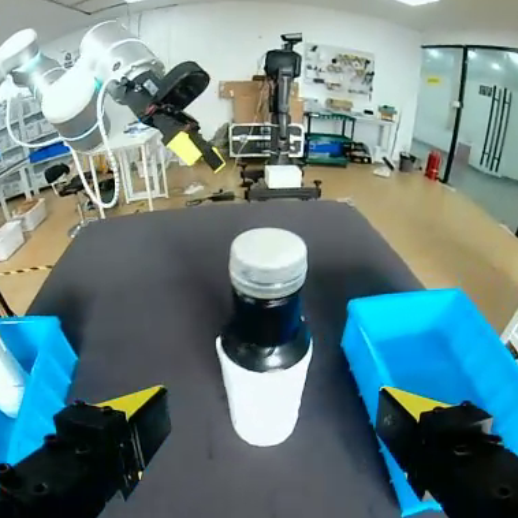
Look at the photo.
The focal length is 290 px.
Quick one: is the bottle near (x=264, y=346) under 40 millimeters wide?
No
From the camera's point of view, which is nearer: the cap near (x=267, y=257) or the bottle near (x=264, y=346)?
When the cap near (x=267, y=257) and the bottle near (x=264, y=346) are compared by distance to the camera, the closer is the cap.
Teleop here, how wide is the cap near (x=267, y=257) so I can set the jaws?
The span of the cap near (x=267, y=257) from edge to edge is 38 millimeters.
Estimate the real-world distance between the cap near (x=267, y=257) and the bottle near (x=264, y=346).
Measured in 3D, the distance from the cap near (x=267, y=257) to the bottle near (x=264, y=346) is 54 millimeters.
